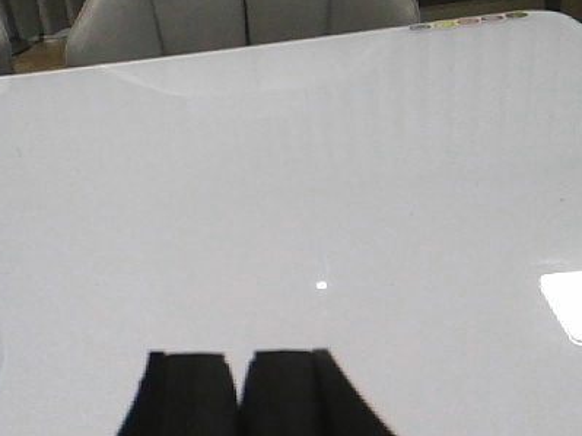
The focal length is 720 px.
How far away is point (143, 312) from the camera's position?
42.7 centimetres

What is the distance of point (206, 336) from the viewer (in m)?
0.405

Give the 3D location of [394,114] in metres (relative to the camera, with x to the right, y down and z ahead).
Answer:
(0.092, -0.093, 0.654)

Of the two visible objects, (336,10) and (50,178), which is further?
(336,10)

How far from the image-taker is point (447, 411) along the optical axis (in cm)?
34.7

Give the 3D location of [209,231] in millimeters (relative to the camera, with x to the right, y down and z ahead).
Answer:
(-58, 9, 503)

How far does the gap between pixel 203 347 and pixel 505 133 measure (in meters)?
0.334

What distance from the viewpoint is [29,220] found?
1.759 feet

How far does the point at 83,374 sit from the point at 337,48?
549 mm

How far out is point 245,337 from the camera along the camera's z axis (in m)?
0.401

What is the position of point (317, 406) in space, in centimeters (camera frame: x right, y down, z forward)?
(0.4, 2.6, 10.0)

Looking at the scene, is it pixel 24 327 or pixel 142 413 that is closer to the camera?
pixel 142 413

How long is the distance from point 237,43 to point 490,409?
2.610ft

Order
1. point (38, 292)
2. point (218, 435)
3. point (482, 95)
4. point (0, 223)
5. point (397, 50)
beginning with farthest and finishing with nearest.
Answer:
point (397, 50), point (482, 95), point (0, 223), point (38, 292), point (218, 435)

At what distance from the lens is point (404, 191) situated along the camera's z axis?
0.531 metres

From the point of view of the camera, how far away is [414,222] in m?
0.493

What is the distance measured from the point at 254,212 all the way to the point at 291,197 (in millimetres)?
31

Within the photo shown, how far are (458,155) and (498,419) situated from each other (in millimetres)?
276

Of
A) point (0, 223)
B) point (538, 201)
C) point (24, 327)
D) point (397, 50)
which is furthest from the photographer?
point (397, 50)

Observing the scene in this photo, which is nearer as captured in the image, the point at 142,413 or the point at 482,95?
the point at 142,413

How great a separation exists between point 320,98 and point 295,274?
0.298 metres

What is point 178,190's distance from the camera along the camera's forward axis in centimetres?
56.2

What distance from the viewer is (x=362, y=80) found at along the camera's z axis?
734mm
